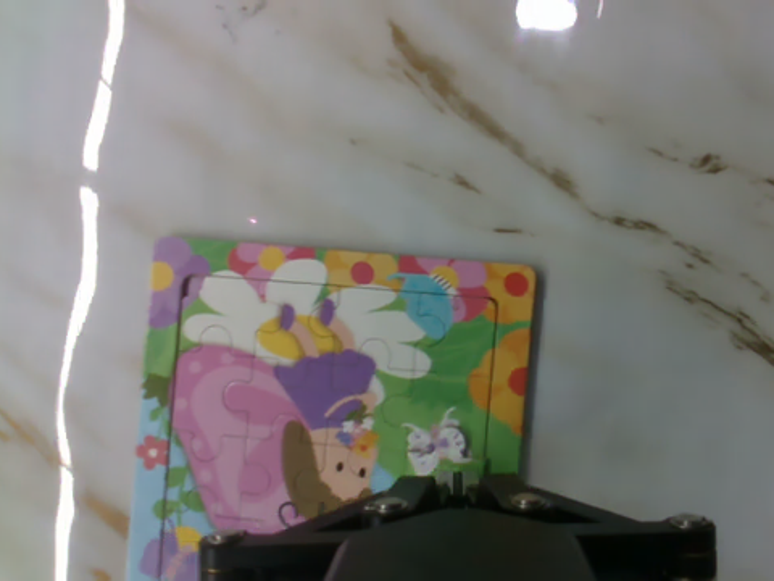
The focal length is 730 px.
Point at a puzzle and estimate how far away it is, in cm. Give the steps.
Pixel: (339, 357)
Edge pixels: (143, 407), (519, 437)
Span in pixels = √((519 - 143)² + (437 - 407)²) = 377 px
Physical span ≈ 14.5 cm
Distance = focal length · physical span / span in pixels = 730 · 14.5 / 377 = 28.1 cm
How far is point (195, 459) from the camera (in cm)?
28.1
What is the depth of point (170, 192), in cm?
28.6
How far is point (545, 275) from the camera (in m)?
0.273
